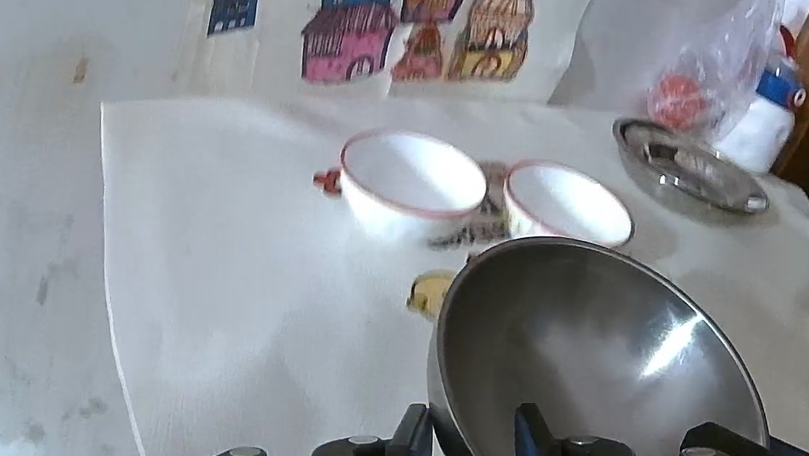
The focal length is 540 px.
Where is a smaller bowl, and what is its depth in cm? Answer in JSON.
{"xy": [411, 188], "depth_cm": 33.8}
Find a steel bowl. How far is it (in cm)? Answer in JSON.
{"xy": [564, 326], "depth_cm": 19.4}
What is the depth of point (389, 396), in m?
0.237
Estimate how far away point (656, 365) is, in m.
0.195
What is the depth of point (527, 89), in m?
0.538
